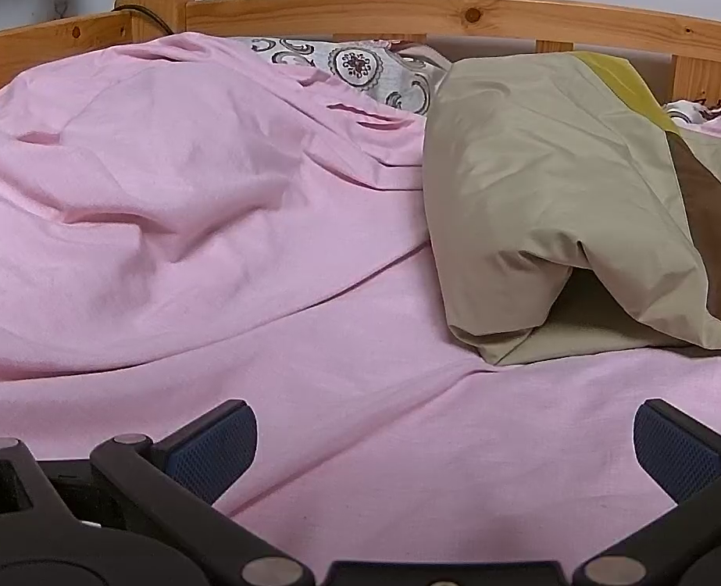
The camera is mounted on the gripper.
Checking the pink bed sheet at x=126, y=226 against the surface at x=52, y=498, the farther from the camera turns out to be the pink bed sheet at x=126, y=226.
From the lens, the wooden bed rail at x=439, y=11 is about 655 millimeters away.
The surface at x=169, y=267 appears at a camera distance of 361 millimeters.
